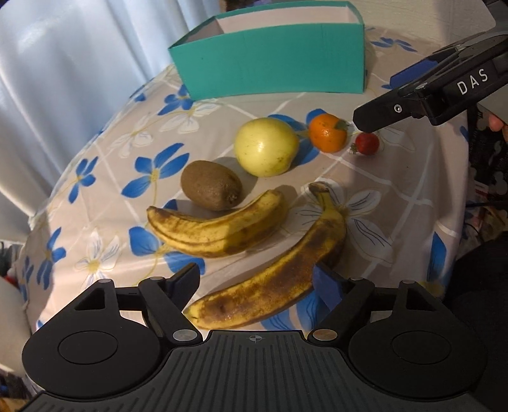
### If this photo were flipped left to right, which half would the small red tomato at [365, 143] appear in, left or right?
Left

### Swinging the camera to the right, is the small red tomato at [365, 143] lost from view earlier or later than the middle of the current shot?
Later

